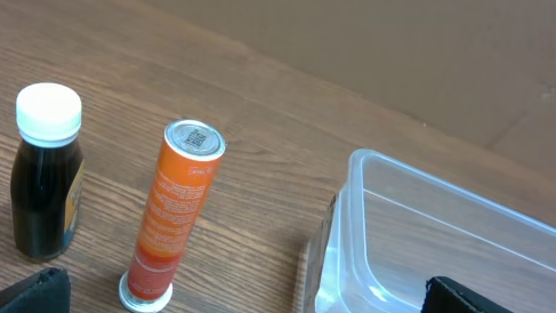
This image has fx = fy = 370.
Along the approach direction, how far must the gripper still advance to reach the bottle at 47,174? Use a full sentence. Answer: The remaining forward travel before the fingers are even with the bottle at 47,174 is 96 millimeters.
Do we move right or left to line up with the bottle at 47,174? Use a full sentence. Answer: To line up with the bottle at 47,174, the gripper must shift left.
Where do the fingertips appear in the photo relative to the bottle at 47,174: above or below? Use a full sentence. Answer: The fingertips appear below the bottle at 47,174 in the photo.
